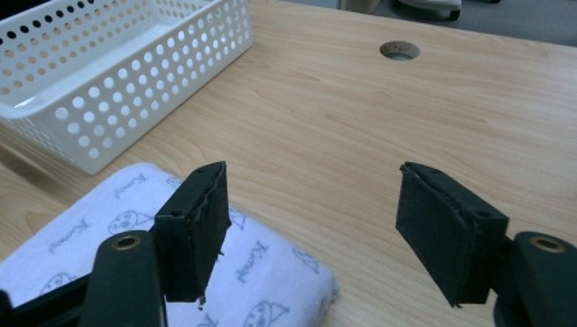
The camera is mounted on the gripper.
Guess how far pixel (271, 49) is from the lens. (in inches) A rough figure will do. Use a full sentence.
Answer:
The estimated depth of pixel (271, 49) from the camera is 16 in.
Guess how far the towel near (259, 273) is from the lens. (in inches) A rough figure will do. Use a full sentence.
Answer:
The estimated depth of the towel near (259, 273) from the camera is 7 in.
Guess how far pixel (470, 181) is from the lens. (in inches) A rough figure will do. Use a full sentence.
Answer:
The estimated depth of pixel (470, 181) from the camera is 9 in.
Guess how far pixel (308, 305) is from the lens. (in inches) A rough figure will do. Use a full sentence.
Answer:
The estimated depth of pixel (308, 305) from the camera is 6 in.
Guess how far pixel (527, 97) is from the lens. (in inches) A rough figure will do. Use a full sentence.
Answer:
The estimated depth of pixel (527, 97) from the camera is 12 in.
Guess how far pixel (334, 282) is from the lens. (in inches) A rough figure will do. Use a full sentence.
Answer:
The estimated depth of pixel (334, 282) from the camera is 7 in.
